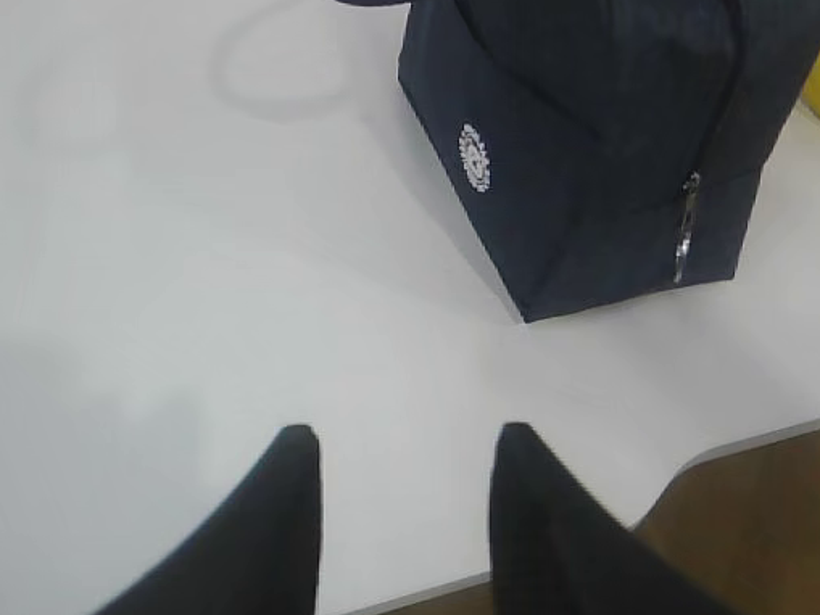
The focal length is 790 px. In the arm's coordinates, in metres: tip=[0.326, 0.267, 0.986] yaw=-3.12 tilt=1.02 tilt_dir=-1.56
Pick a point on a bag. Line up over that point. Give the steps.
Bag: at (600, 105)
Where the gripper would land: below the image
Offset right in the image ≈ 0.078 m
Offset up in the image ≈ 0.188 m
Image right, in the arm's axes = (cos(yaw), sin(yaw)) = (cos(-3.12), sin(-3.12)) = (-1.000, -0.022)
Image up, in the arm's axes = (-sin(yaw), cos(yaw)) = (0.022, -1.000)
Move = offset right × image right + offset up × image up = 0.078 × (-1.000, -0.022) + 0.188 × (0.022, -1.000) = (-0.074, -0.190) m
Target = tip + move = (0.326, 0.267) + (-0.074, -0.190) = (0.252, 0.077) m
Distance to move = √((-0.074)² + (-0.190)²) = 0.204 m
Lined up to begin with (within 0.02 m)? 0.204 ≥ 0.02, so no
